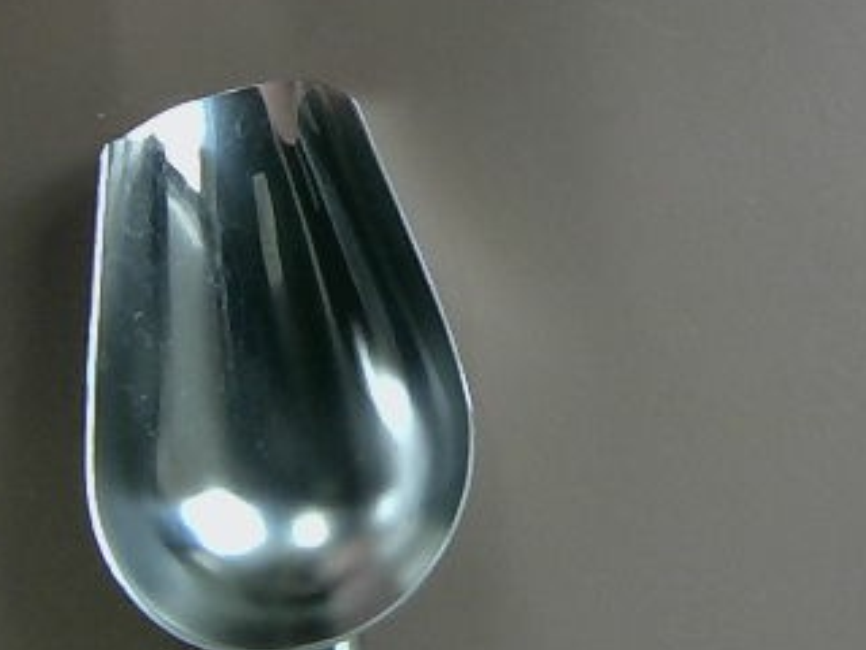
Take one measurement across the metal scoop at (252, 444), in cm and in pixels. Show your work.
Actual span ≈ 9.7 cm
Endpoints: (87, 444), (469, 444)
Span in the image = 469 - 87 = 382 px
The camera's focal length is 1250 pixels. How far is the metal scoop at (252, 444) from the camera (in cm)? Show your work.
Distance from the camera = focal length · actual span / span in the image = 1250 · 9.7 / 382 = 31.7 cm
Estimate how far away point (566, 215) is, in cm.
35.2
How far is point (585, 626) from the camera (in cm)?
34.9
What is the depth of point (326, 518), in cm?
33.0
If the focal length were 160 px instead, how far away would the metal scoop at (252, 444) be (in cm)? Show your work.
Distance from the camera = focal length · actual span / span in the image = 160 · 9.7 / 382 = 4.1 cm
